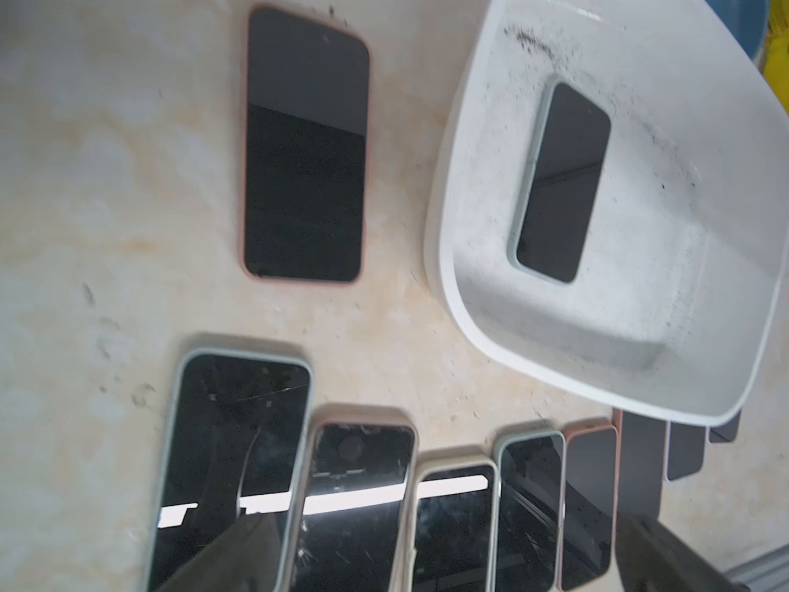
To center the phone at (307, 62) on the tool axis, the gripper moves 7.7 centimeters to the left and 11.3 centimeters up.
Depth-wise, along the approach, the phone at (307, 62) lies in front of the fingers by 20.5 centimeters.
